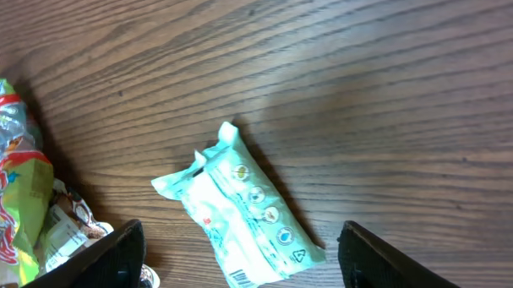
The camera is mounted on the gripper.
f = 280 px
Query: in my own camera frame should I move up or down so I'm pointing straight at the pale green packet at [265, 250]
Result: Down
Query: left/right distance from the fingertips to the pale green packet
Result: 0.018 m to the right
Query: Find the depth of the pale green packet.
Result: 0.192 m
